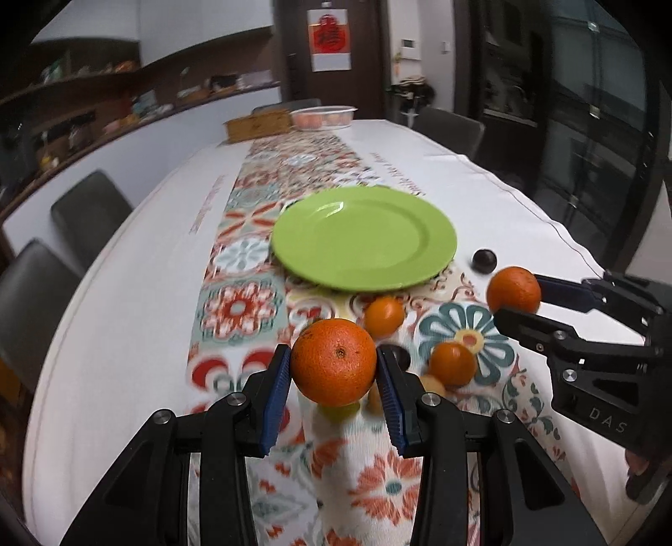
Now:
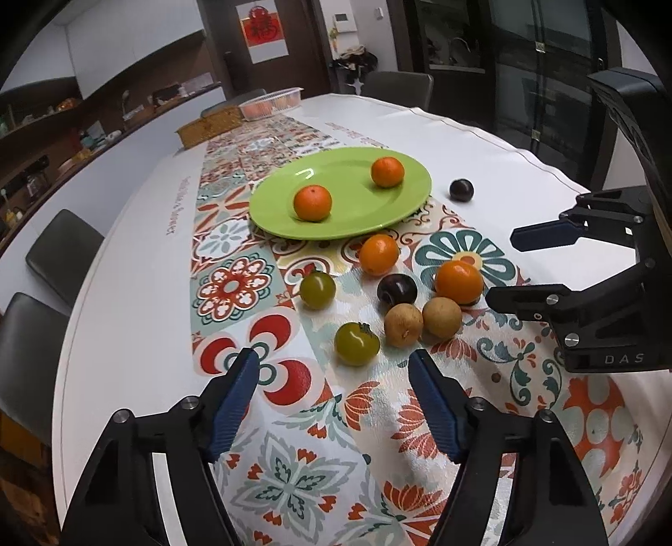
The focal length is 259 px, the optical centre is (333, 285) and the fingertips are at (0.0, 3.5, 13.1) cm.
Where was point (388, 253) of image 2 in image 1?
[393, 319]
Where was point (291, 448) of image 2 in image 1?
[255, 477]
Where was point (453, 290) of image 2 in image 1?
[445, 370]
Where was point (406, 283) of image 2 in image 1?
[401, 355]
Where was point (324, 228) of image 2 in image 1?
[339, 273]
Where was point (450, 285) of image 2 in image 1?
[442, 366]
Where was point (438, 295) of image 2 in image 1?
[429, 371]
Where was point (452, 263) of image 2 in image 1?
[452, 344]
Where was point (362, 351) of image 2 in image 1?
[342, 407]
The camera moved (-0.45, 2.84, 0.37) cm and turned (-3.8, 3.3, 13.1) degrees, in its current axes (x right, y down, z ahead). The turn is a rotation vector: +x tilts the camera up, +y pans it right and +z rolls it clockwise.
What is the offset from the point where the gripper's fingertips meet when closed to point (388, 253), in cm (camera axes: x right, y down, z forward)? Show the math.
Match in image 1: (393, 319)
Lens distortion: small
Corrected for the turn = (393, 319) rotated by (3.8, -3.3, -13.1) degrees = (381, 289)
Disparity in y = 289 - 253 = 36 px
Pixels from centre = 289 - 285 = 4 px
Depth = (focal length * move down - pixels from centre * move ahead) / disparity = (259 * 2.84 - 4 * 0.37) / 36 = (735.56 - 1.48) / 36 = 734.08 / 36 = 20.4 cm
Right of the camera = (x - centre x) * depth / focal length = (388 - 333) * 20.4 / 259 = 4.3 cm
Down from the camera = (y - centre y) * depth / focal length = (253 - 285) * 20.4 / 259 = -2.5 cm
From the fingertips = (right, down, depth) - fingertips = (4.3, -2.5, 20.4) - (0.0, 3.5, 13.1) = (4.3, -6.0, 7.3) cm
Between the fingers? no
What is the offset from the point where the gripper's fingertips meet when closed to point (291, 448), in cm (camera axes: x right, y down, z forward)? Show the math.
Match in image 1: (255, 477)
Lens distortion: too large to triangulate
Estimated depth ≈ 13.6 cm
Right of the camera ≈ -2.6 cm
Down from the camera ≈ 10.1 cm
From the fingertips = (right, down, depth) - fingertips = (-2.6, 10.1, 13.6) - (0.0, 3.5, 13.1) = (-2.6, 6.6, 0.5) cm
Between the fingers? no
